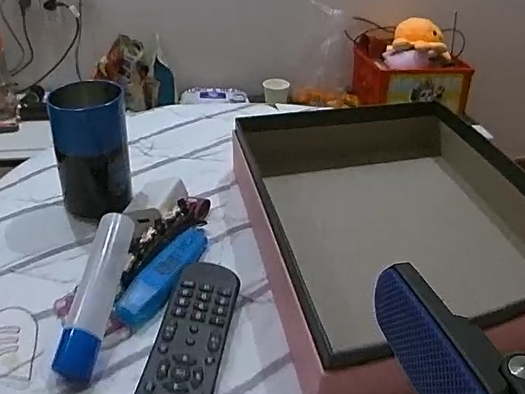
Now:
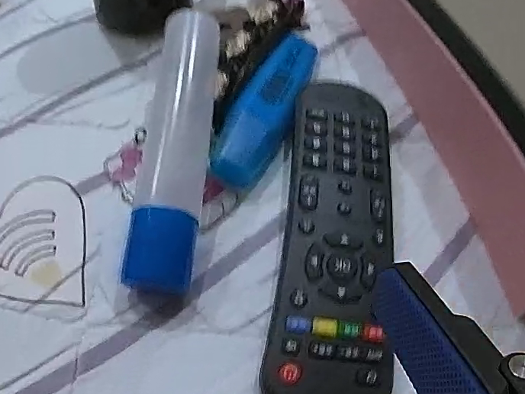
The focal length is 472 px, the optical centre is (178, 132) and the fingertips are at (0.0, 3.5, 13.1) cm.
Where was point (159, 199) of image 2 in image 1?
[78, 325]
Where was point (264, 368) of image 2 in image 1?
out of view
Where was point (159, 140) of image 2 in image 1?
[83, 292]
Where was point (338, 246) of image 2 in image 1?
[180, 361]
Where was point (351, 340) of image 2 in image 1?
out of view
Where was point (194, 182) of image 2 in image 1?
[101, 318]
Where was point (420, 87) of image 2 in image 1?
[270, 267]
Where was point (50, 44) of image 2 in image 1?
[30, 218]
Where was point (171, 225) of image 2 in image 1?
[84, 341]
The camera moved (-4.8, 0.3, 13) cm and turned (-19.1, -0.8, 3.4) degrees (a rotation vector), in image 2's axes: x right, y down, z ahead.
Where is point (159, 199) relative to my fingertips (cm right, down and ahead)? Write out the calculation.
In image 1: (78, 325)
Lens distortion: too large to triangulate
Depth: about 16.9 cm
Right of the camera = (x - centre x) * depth / focal length = (159 - 178) * 16.9 / 472 = -0.7 cm
Down from the camera = (y - centre y) * depth / focal length = (199 - 132) * 16.9 / 472 = 2.4 cm
Offset = (right, down, depth) - fingertips = (-0.7, 2.4, 16.9) - (0.0, 3.5, 13.1) = (-0.7, -1.1, 3.8) cm
Between the fingers? no
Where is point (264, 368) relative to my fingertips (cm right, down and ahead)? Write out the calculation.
In image 1: out of view, so can't triangulate
Depth: about 13.8 cm
Right of the camera: about 2.8 cm
Down from the camera: about 7.7 cm
Offset = (right, down, depth) - fingertips = (2.8, 7.7, 13.8) - (0.0, 3.5, 13.1) = (2.8, 4.2, 0.7) cm
Between the fingers? no
